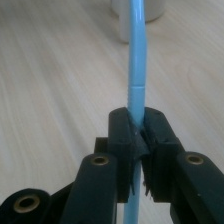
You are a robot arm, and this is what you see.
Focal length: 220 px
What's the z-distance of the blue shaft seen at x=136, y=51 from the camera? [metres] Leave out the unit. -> 0.075
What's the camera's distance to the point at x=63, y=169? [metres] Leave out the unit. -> 0.172
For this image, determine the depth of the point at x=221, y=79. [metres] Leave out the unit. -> 0.218
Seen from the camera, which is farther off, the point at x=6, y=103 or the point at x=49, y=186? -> point at x=6, y=103
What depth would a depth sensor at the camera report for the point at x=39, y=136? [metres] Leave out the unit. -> 0.187
